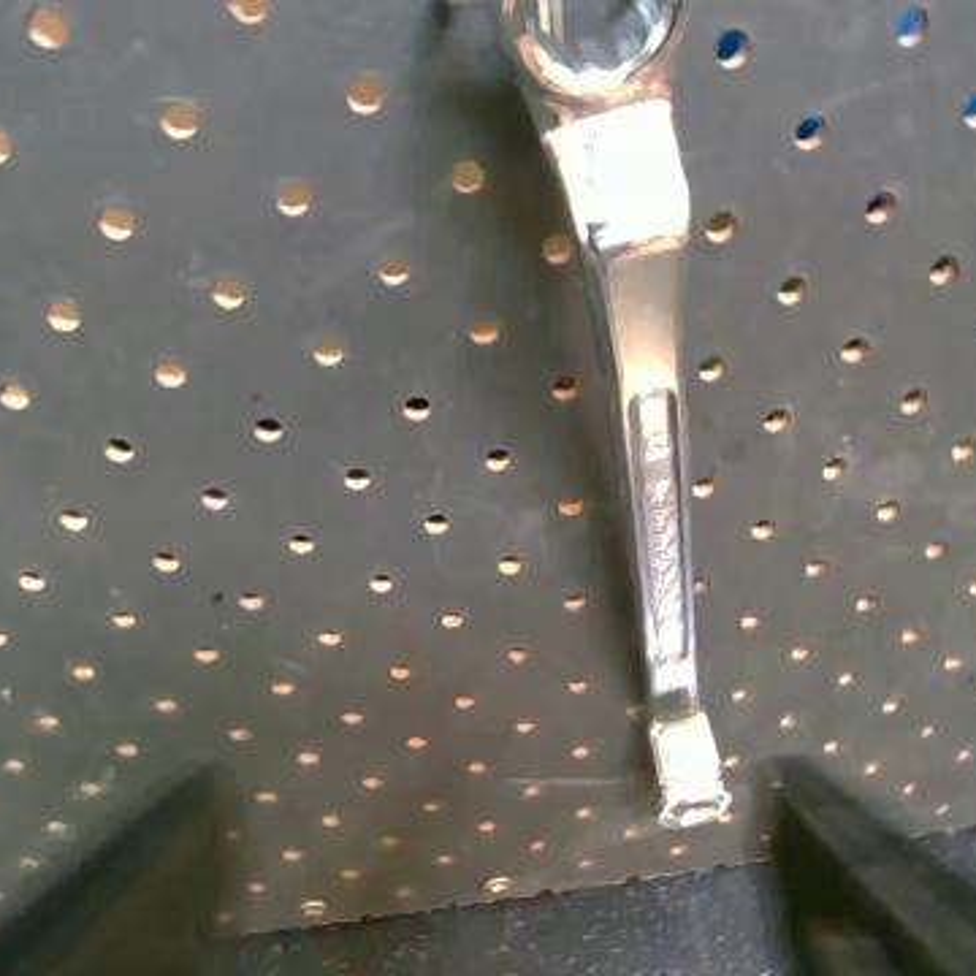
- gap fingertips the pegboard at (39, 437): 101 millimetres
